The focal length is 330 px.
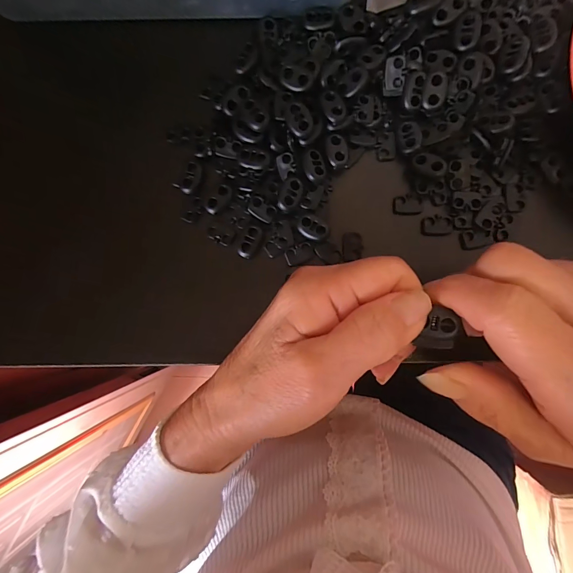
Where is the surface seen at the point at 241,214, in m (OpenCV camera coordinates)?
(-0.029, -0.046, 0.213)

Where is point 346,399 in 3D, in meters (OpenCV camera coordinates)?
(0.062, 0.116, 0.342)

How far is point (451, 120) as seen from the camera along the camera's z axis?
0.20 m

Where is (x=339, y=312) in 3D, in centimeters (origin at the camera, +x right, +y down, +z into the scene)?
(2.2, 1.1, 13.6)

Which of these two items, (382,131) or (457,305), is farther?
(382,131)

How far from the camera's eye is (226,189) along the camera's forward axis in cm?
21.0

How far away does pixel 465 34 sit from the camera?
0.651 feet

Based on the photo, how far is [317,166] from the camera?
204mm

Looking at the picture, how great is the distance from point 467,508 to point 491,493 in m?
0.05

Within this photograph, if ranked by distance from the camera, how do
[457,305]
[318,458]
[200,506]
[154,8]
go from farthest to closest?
[318,458]
[154,8]
[200,506]
[457,305]

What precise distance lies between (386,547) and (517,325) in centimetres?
18.2

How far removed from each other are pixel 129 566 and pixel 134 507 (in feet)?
0.11

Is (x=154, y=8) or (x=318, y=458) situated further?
(x=318, y=458)

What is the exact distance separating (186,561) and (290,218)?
0.21 metres

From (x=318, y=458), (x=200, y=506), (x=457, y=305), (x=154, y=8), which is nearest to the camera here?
(x=457, y=305)

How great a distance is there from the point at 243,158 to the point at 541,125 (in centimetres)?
17.9

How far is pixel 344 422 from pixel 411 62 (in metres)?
0.29

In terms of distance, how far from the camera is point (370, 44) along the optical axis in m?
0.20

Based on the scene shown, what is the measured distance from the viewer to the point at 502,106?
0.654ft

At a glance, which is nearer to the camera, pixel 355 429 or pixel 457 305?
pixel 457 305

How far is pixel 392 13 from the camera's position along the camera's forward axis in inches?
7.95

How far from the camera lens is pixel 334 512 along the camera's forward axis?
0.767ft

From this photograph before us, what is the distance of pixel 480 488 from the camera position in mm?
297
